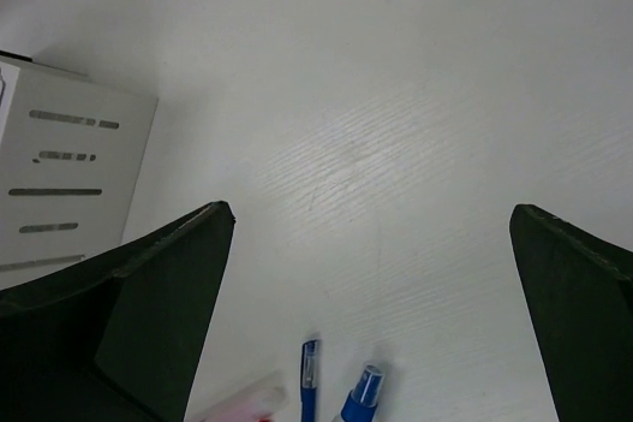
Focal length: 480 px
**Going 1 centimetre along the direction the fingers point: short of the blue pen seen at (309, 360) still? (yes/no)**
yes

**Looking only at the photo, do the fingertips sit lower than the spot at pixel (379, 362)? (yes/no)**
no

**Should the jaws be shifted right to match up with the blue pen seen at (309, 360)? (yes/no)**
no

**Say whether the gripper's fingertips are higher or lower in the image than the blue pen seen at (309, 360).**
higher

